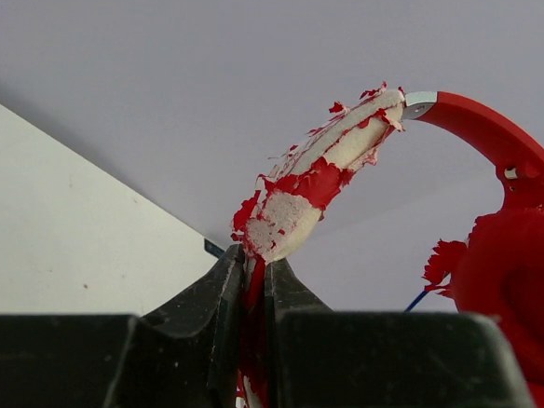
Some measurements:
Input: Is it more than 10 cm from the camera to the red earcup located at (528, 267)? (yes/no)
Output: yes
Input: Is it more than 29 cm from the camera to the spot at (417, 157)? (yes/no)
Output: yes
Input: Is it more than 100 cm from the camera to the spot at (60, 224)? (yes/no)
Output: no
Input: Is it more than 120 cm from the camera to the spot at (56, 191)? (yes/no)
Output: no
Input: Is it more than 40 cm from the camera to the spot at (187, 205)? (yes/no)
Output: yes
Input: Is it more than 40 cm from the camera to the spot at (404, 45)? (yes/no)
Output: yes
